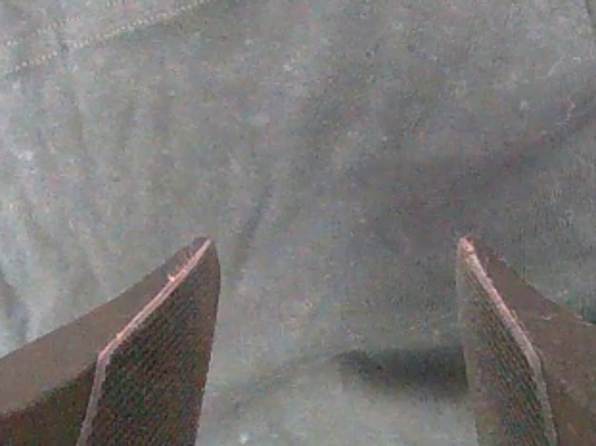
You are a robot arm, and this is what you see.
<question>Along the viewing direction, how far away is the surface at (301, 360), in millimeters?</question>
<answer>roughly 217 millimeters</answer>
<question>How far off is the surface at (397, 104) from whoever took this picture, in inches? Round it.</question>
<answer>roughly 7 inches</answer>
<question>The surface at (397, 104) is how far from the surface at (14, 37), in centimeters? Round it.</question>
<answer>roughly 11 centimeters</answer>
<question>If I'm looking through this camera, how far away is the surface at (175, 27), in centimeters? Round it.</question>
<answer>roughly 19 centimeters</answer>
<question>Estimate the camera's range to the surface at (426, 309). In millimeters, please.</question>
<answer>roughly 200 millimeters</answer>
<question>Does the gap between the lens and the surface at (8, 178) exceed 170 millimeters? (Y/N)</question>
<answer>Y</answer>
